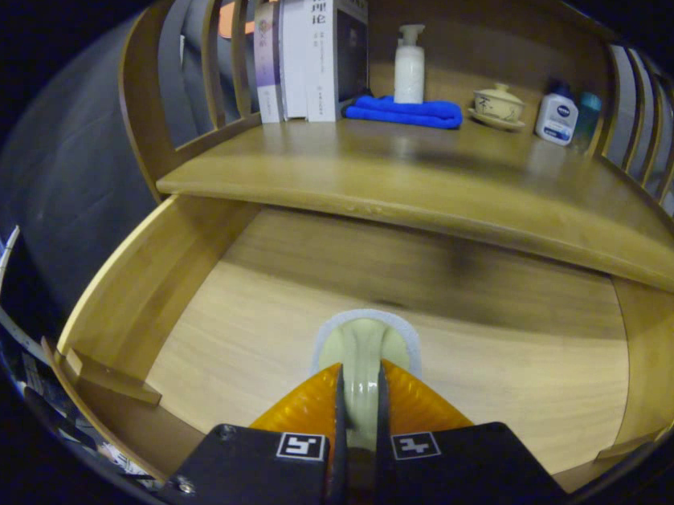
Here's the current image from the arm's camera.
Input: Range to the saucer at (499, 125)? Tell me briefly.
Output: The camera is 26.3 centimetres from the saucer at (499, 125).
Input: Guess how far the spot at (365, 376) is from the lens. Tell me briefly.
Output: The camera is 12.1 centimetres from the spot at (365, 376).
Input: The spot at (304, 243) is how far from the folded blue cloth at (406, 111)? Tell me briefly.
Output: They're about 22.0 centimetres apart.
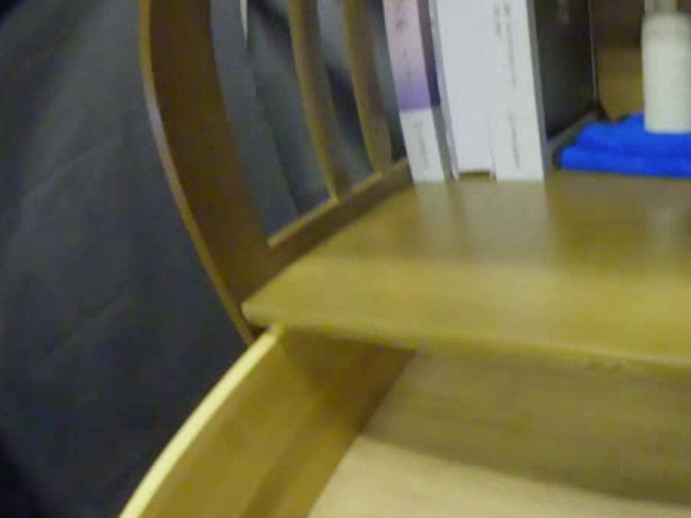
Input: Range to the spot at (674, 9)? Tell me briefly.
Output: The camera is 30.3 centimetres from the spot at (674, 9).
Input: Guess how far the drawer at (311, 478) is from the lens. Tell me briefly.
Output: The camera is 29.4 centimetres from the drawer at (311, 478).
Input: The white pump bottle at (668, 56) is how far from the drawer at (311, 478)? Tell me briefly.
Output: They're about 44.3 centimetres apart.
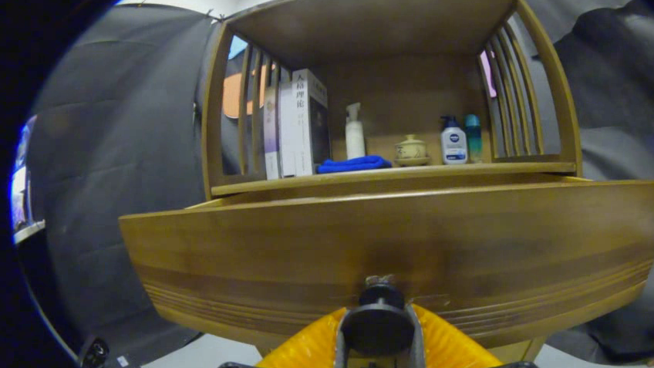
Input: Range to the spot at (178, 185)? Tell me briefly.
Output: The camera is 105.3 centimetres from the spot at (178, 185).
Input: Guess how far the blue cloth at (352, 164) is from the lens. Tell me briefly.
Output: The camera is 49.8 centimetres from the blue cloth at (352, 164).
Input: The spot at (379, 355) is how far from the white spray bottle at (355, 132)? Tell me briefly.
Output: They're about 56.2 centimetres apart.
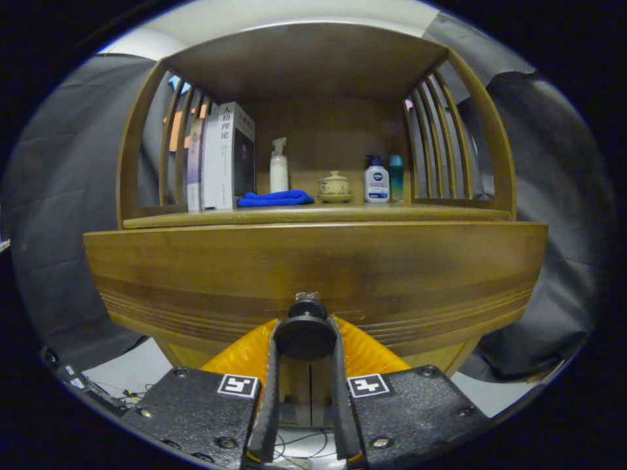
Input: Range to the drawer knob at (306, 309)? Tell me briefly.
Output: The camera is 12.5 centimetres from the drawer knob at (306, 309).
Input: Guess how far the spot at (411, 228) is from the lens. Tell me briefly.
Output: The camera is 13.1 centimetres from the spot at (411, 228).
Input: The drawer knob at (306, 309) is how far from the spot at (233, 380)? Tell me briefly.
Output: They're about 7.3 centimetres apart.
